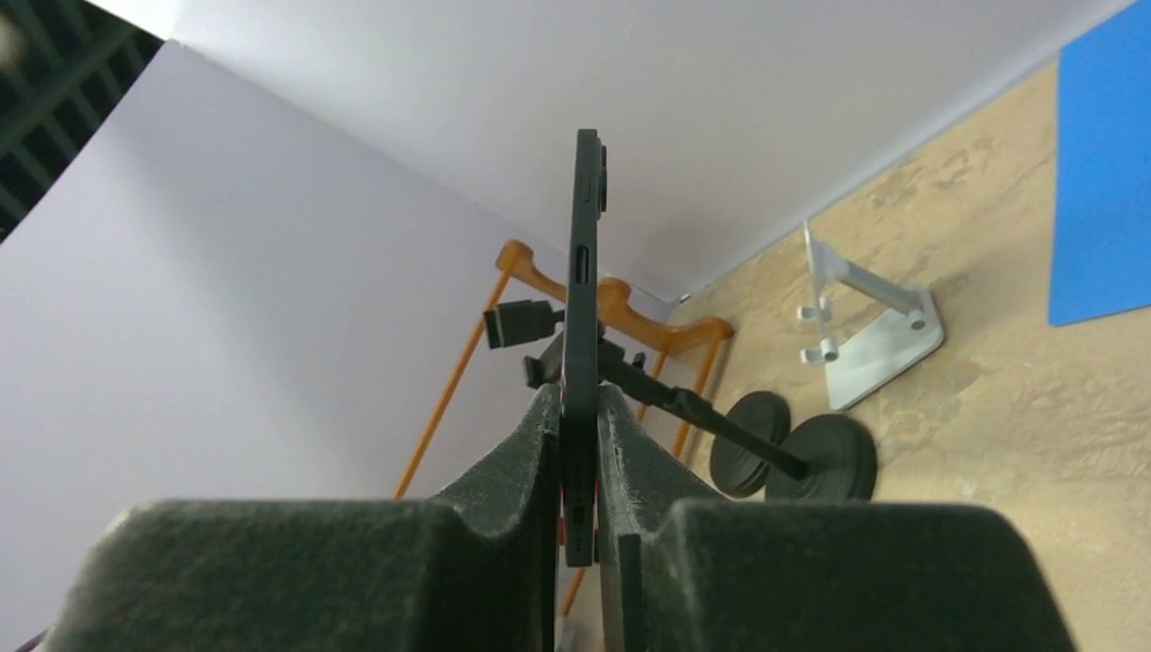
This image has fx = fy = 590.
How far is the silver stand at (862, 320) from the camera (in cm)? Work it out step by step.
Real span ≈ 13.7 cm
Edges: (805, 225), (895, 375)
Apparent span = √((895 - 805)² + (375 - 225)²) = 175 px
Distance from the camera = focal length × real span / apparent span = 590 × 13.7 / 175 = 46.2 cm
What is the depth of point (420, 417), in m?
0.876
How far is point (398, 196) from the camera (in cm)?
95.5
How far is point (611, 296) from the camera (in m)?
0.761
